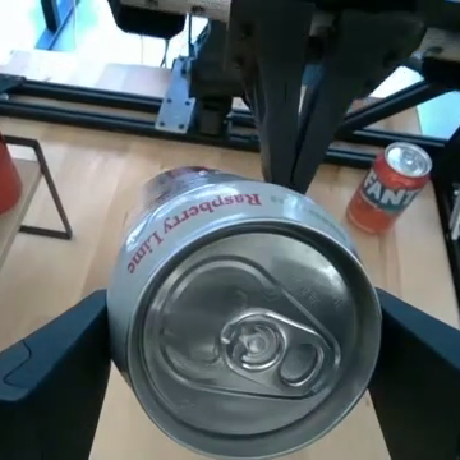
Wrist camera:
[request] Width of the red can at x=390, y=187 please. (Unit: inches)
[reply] 2.4
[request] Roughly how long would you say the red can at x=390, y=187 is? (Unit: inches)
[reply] 4.9
